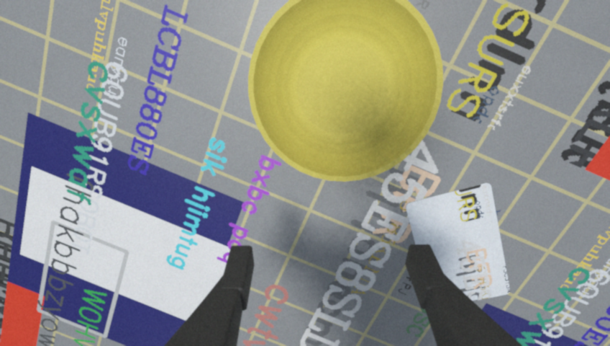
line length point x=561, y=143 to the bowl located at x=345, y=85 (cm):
13.5
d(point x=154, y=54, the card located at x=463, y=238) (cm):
23.3
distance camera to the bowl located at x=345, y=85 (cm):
18.6
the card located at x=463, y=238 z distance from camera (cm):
21.2
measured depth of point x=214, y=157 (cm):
21.1
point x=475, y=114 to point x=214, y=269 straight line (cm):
20.8
